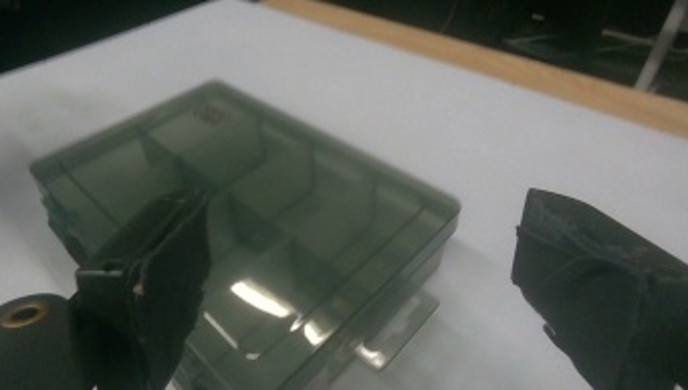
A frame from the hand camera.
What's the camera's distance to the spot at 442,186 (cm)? 28.7
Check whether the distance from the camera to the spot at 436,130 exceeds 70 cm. no
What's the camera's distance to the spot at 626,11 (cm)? 173.9
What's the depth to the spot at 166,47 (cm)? 46.0
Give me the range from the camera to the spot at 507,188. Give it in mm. 285
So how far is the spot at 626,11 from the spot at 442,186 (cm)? 191.1
